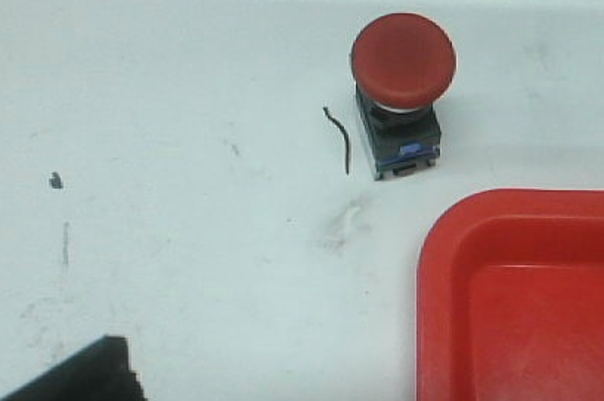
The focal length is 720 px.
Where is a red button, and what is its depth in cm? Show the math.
Location: (403, 56)
Edges: (352, 61), (455, 61)
Apparent size = 455 - 352 = 103 px
True size ≈ 3.7 cm
Distance = focal length * true size / apparent size = 720 * 3.7 / 103 = 25.9 cm
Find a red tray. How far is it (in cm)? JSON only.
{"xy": [545, 286], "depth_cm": 30.9}
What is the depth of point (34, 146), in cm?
32.5
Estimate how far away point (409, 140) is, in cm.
29.2
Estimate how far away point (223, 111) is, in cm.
33.4
